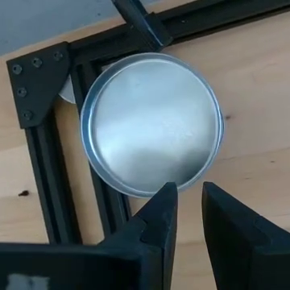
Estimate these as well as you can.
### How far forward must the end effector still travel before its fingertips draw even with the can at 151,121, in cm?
2.5 centimeters

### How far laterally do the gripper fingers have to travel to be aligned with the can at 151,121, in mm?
16 millimeters left

